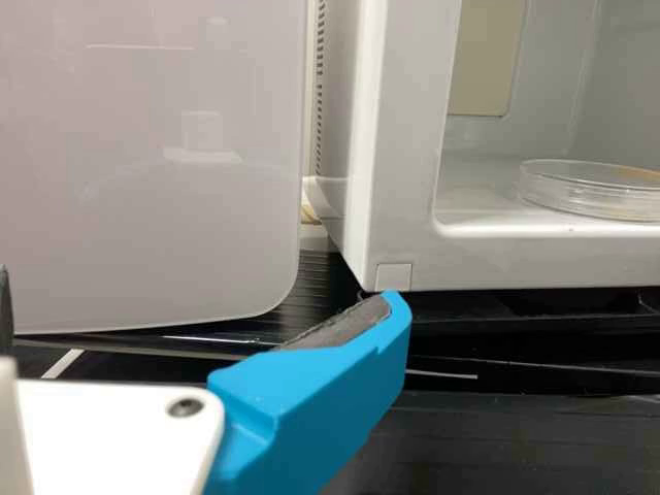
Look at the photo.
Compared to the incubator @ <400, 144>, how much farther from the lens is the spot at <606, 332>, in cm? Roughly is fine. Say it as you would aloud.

four centimetres

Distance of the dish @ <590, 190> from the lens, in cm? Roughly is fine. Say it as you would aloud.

twenty-seven centimetres

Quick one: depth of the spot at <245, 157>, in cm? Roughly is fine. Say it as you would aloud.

twenty-three centimetres

